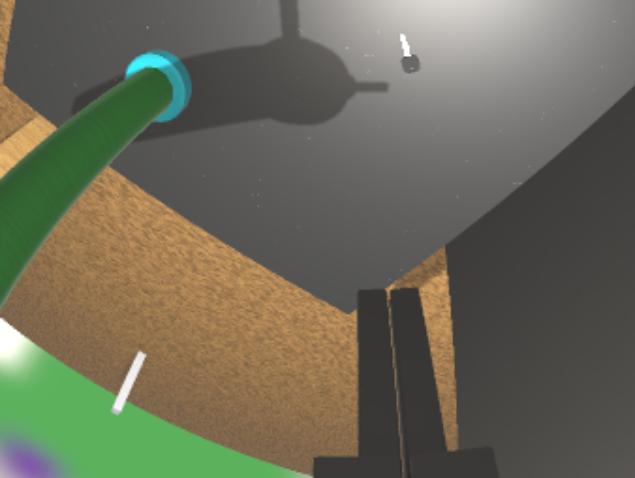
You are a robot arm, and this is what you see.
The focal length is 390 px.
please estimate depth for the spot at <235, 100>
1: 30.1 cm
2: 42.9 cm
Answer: 2
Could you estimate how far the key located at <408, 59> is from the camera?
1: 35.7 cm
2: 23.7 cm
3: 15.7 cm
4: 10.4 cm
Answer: 1
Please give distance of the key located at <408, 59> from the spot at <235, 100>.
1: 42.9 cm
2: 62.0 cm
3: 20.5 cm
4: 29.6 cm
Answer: 3
